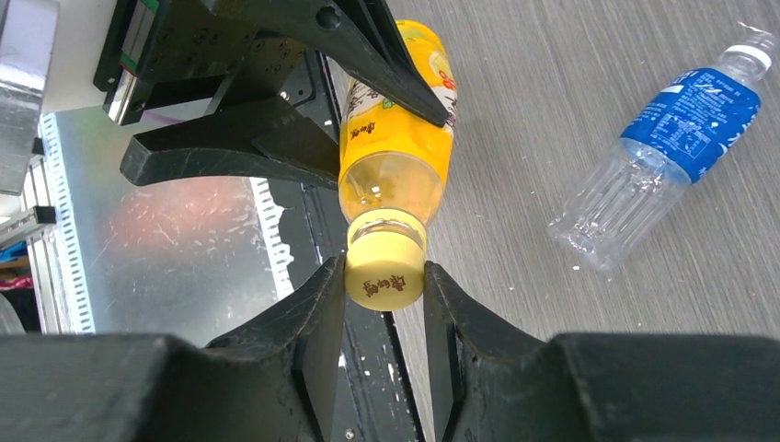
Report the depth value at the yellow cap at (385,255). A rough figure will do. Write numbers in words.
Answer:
thirteen centimetres
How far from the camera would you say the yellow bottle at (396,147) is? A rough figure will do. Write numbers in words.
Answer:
seventeen centimetres
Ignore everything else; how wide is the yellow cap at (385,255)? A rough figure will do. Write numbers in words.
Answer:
three centimetres
